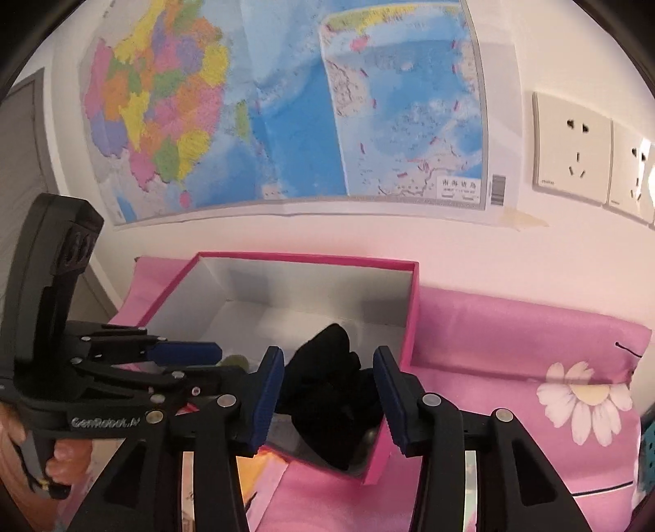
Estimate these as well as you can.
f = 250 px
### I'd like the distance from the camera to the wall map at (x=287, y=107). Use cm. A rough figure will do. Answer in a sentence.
I'd estimate 20 cm.

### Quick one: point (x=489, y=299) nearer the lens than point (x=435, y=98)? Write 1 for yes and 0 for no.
0

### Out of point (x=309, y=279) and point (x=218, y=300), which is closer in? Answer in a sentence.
That would be point (x=309, y=279).

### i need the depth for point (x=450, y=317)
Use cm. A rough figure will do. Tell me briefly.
24 cm from the camera.

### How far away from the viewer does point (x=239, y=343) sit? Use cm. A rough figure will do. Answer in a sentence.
Point (x=239, y=343) sits about 31 cm away.

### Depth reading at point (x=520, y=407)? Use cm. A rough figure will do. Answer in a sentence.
It's 18 cm away.

